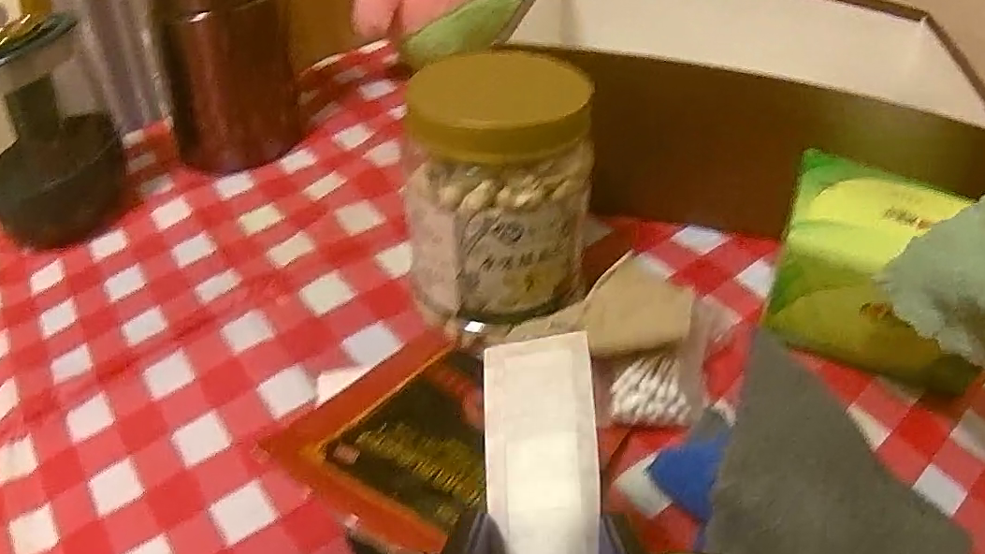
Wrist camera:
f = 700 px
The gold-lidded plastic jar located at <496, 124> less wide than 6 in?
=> yes
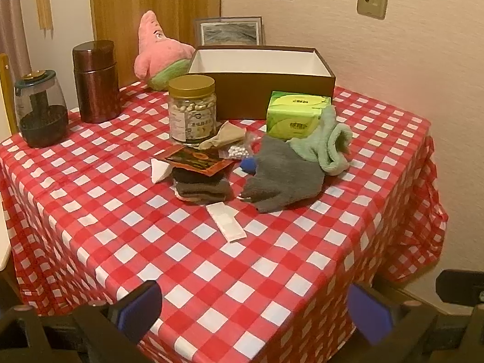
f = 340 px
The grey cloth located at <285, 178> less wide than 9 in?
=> yes
